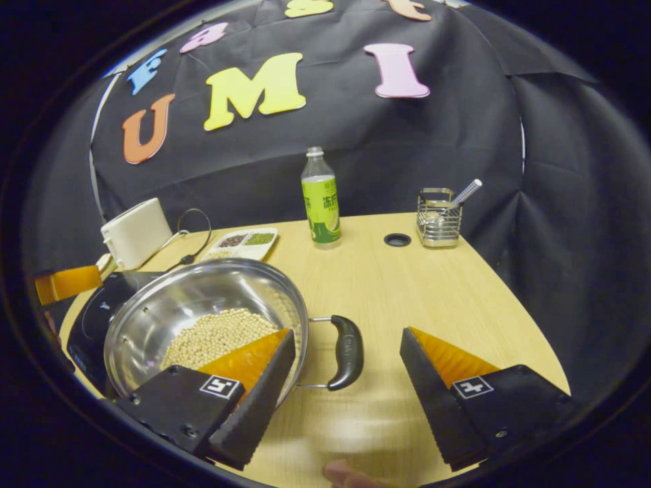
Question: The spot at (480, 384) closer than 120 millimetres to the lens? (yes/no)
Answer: Yes.

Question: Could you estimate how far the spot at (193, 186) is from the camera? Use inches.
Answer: 26

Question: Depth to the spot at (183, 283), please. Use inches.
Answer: 11

